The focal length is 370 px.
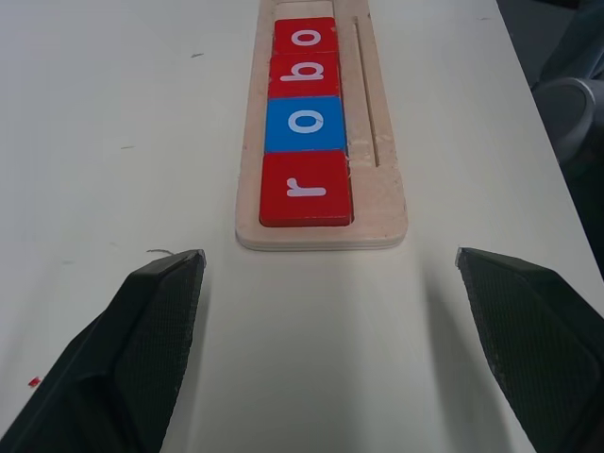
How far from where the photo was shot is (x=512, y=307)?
0.260 feet

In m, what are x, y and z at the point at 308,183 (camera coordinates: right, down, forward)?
(0.002, -0.016, 0.133)

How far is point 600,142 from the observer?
0.290m

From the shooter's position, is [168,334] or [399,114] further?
[399,114]

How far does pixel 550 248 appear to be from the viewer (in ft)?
0.421

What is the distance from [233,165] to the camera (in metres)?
0.154

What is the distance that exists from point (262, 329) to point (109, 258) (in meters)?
0.063

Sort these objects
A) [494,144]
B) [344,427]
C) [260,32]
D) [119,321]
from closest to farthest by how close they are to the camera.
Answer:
1. [119,321]
2. [344,427]
3. [494,144]
4. [260,32]

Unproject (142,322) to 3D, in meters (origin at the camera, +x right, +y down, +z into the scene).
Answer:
(-0.029, 0.017, 0.069)

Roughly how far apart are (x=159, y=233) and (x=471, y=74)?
0.161m

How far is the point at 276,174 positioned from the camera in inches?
5.37

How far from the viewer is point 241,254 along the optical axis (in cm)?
13.1

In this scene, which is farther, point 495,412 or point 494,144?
point 494,144

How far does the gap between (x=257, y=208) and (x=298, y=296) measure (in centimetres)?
3.5

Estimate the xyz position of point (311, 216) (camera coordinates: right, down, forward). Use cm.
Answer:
(0.4, -0.4, 12.6)

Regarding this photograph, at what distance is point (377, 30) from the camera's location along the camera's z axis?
0.661 feet

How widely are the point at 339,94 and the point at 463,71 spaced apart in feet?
0.227

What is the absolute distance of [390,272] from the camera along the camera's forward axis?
0.125 m

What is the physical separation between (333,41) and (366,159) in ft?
0.245

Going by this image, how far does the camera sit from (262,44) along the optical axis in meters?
0.190

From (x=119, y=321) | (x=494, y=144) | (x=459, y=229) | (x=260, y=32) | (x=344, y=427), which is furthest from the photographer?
(x=260, y=32)

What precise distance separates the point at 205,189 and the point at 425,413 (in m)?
0.109
